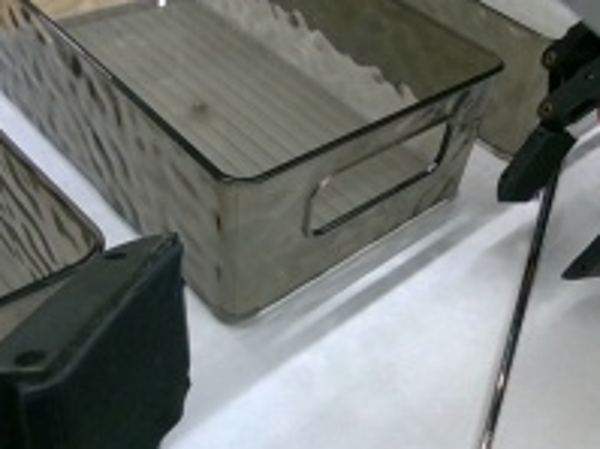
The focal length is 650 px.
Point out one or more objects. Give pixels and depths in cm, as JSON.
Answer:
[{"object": "bins", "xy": [194, 88], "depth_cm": 37.8}]

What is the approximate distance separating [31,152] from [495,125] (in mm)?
240

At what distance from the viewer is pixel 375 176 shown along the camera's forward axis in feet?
1.104

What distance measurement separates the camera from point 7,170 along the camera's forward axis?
0.737 ft

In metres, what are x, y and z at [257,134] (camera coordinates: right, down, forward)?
(-0.021, -0.048, 0.354)

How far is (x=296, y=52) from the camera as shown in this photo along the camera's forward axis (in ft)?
1.305

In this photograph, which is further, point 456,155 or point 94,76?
point 456,155

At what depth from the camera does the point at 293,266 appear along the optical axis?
26.5cm

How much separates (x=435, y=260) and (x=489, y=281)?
0.027m

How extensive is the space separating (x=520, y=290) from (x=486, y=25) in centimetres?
14.1

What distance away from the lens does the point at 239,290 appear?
0.250m

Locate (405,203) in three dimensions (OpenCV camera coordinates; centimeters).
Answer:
(4.9, -1.0, 29.9)

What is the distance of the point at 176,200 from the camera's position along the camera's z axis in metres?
0.248

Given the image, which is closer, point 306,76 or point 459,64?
point 459,64

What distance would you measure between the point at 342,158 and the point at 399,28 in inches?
4.84

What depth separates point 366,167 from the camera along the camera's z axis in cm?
34.1

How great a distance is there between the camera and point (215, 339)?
10.23 inches

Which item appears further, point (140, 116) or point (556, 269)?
point (556, 269)
